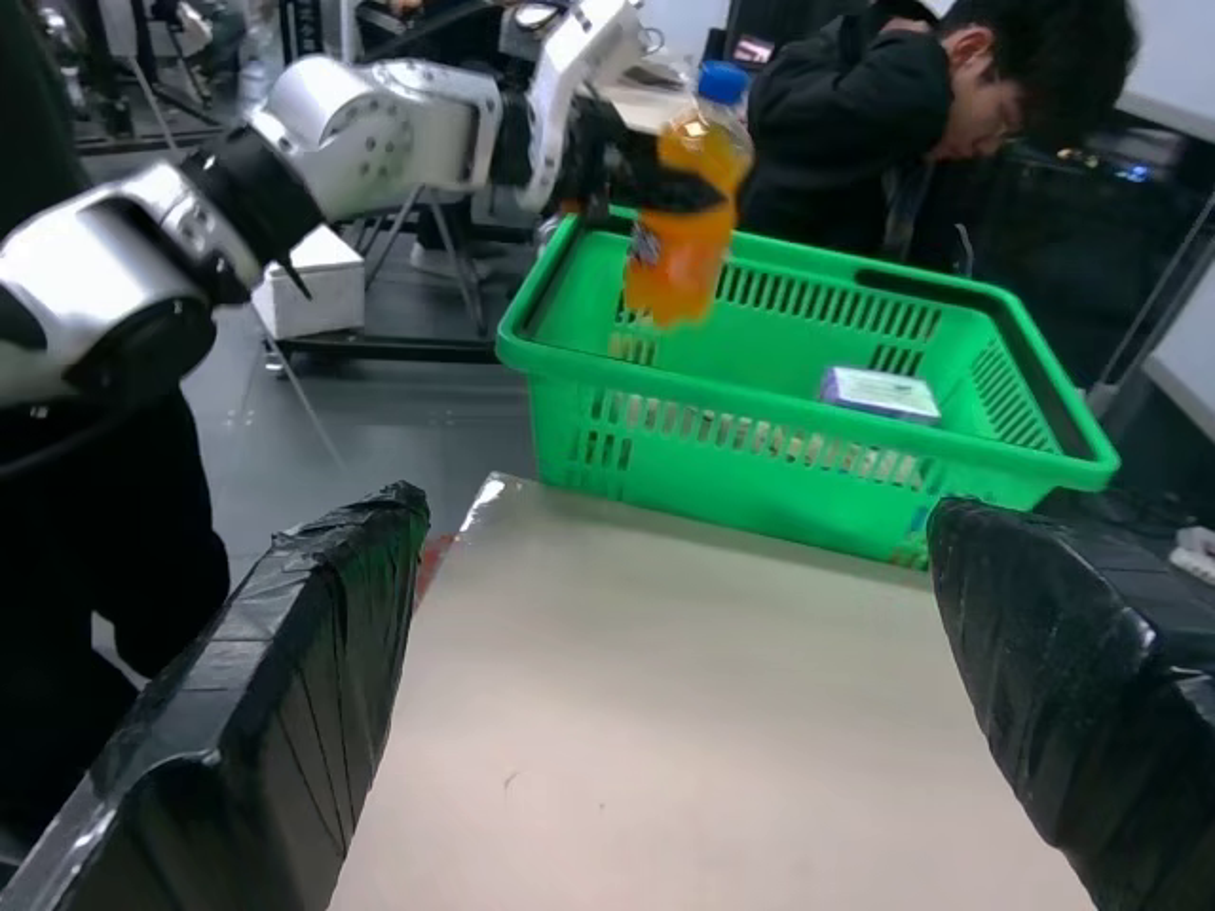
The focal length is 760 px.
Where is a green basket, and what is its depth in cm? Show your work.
Location: (798, 407)
Edges: (499, 331), (1119, 460)
Size in pixels = √((1119 - 499)² + (460 - 331)²) = 633 px
Real size ≈ 41.4 cm
Depth = focal length × real size / size in pixels = 760 × 41.4 / 633 = 49.7 cm
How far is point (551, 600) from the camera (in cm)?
48.7
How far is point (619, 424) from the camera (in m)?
0.54
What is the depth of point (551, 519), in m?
0.55
